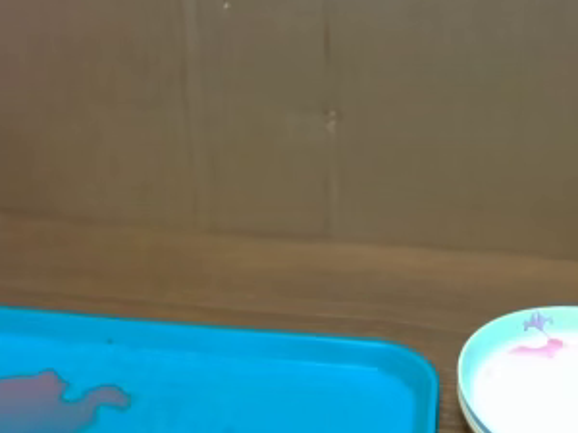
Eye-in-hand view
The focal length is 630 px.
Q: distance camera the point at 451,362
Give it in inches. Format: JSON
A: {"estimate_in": 16.9}
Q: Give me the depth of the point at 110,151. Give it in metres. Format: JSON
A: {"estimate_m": 0.692}
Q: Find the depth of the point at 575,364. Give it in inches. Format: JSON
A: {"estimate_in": 15.8}
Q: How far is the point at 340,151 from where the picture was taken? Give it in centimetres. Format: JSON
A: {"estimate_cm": 61.1}
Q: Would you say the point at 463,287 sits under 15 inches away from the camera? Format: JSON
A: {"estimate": false}
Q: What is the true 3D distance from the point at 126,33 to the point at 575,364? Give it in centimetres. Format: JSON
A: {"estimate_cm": 50.6}
